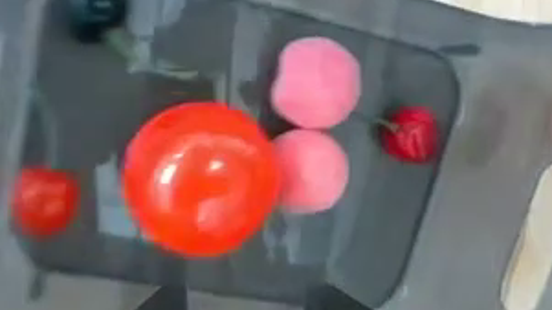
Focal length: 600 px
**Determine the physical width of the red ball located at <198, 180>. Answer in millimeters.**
approximately 54 mm

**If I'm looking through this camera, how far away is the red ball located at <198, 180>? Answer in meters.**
approximately 0.196 m

